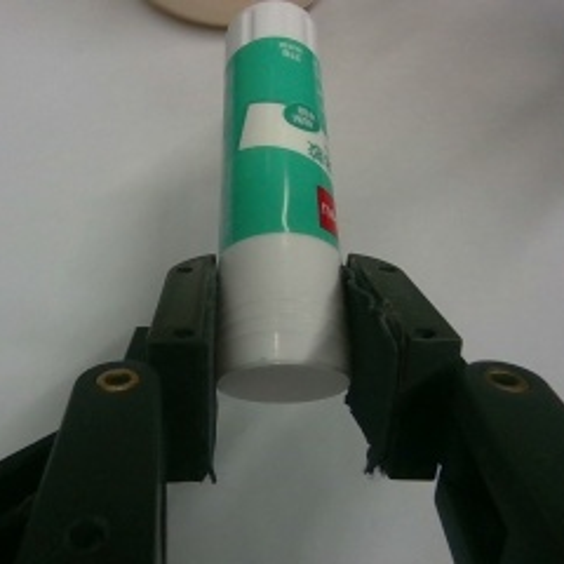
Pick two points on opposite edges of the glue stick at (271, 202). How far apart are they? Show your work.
Physical size ≈ 1.9 cm
Opposite edges: (224, 202), (332, 202)
Size in pixels = 332 - 224 = 108 px
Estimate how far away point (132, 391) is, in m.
0.068
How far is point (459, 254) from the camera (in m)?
0.182
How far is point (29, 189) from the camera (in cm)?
18.4
